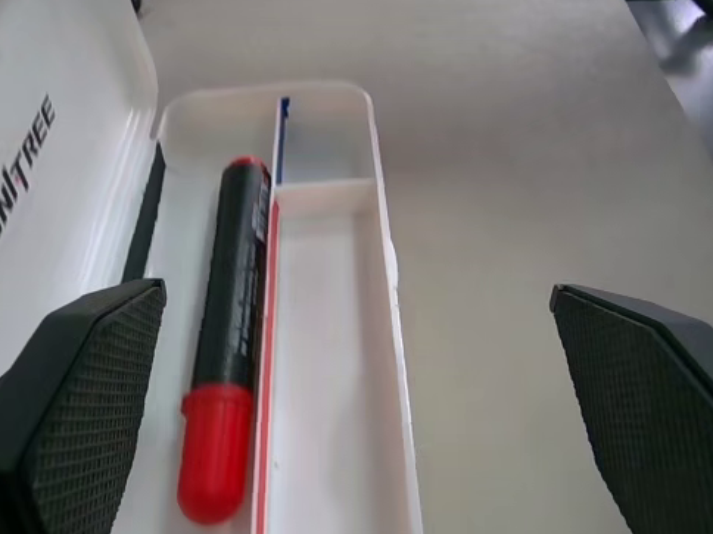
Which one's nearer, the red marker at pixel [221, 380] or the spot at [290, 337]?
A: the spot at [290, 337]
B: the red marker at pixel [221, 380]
B
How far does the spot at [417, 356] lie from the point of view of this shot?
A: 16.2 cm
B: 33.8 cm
A
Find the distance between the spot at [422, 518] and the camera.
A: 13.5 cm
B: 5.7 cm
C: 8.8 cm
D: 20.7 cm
A
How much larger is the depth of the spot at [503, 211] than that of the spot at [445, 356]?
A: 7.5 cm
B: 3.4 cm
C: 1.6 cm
B
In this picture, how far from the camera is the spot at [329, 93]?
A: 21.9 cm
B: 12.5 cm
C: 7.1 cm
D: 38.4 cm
A
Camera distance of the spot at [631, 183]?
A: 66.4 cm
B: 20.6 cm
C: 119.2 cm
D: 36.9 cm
B
